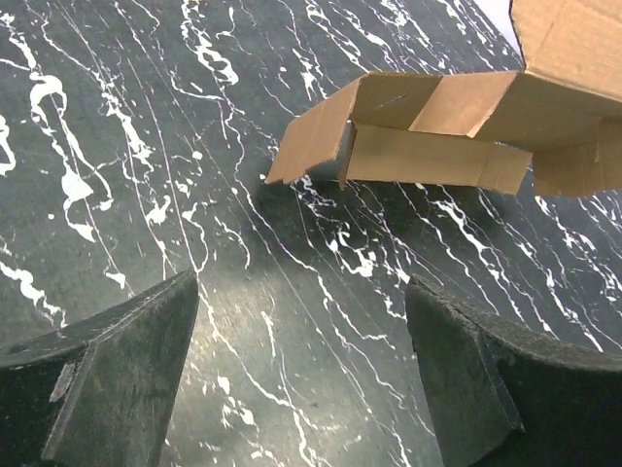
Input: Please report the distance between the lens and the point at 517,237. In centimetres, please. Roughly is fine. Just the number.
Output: 39
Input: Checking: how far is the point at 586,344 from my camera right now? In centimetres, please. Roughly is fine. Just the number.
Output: 37
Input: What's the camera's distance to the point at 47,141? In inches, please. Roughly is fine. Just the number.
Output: 9
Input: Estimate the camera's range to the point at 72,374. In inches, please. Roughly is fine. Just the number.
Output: 3
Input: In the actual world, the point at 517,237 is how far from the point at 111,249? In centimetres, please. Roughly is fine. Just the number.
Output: 38
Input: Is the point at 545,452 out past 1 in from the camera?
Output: Yes.
